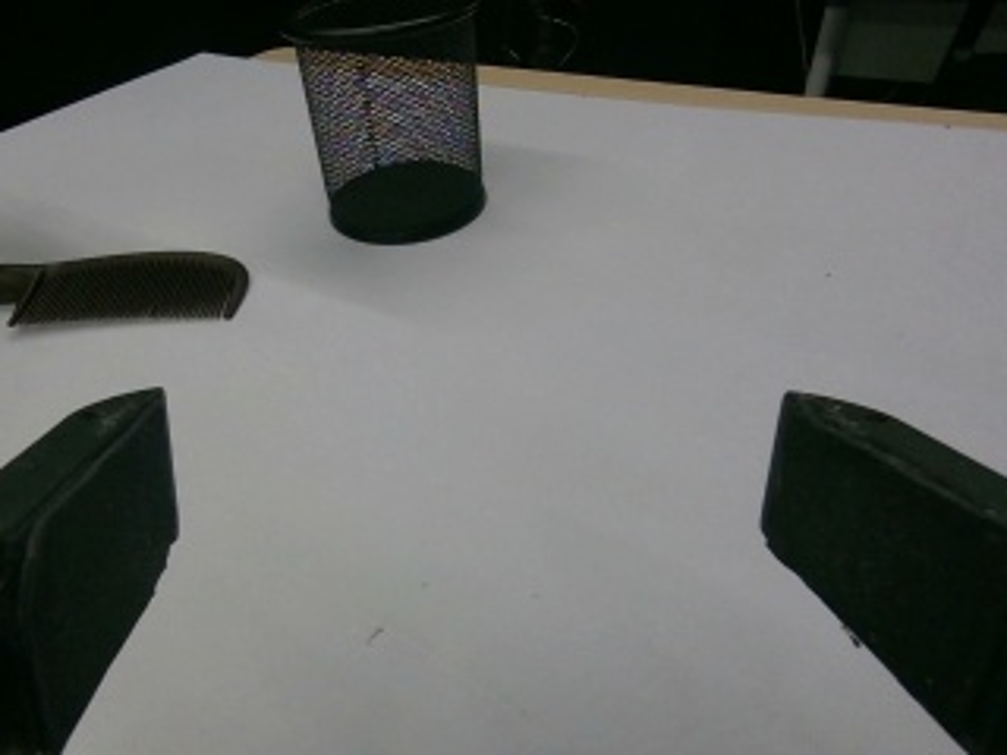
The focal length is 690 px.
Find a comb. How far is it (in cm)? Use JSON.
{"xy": [146, 284], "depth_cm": 32.6}
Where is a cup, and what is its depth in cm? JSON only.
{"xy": [388, 70], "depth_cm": 28.1}
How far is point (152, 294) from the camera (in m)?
0.32
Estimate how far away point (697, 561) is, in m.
0.18
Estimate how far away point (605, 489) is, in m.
0.21
